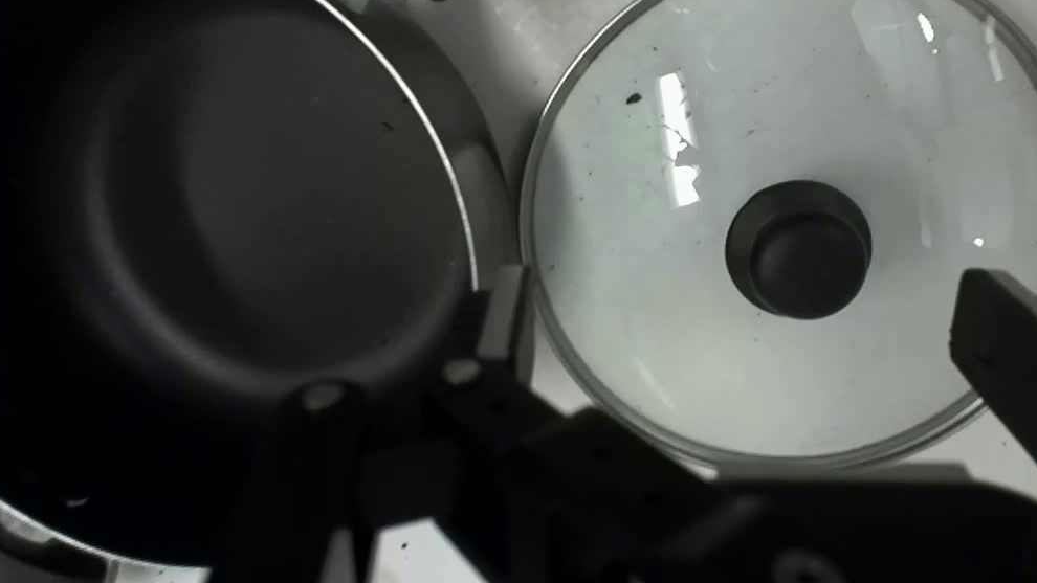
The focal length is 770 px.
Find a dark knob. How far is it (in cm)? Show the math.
Location: (797, 239)
Edge pixels: (726, 250), (870, 250)
Size in pixels = 870 - 726 = 144 px
Actual size ≈ 5.8 cm
Distance from the camera = focal length · actual size / size in pixels = 770 · 5.8 / 144 = 31.0 cm
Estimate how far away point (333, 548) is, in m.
0.082
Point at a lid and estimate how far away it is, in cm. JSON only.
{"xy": [807, 152], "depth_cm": 34.8}
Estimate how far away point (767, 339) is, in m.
0.375
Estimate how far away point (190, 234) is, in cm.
38.9
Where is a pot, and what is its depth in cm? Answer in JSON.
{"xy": [229, 220], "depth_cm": 38.6}
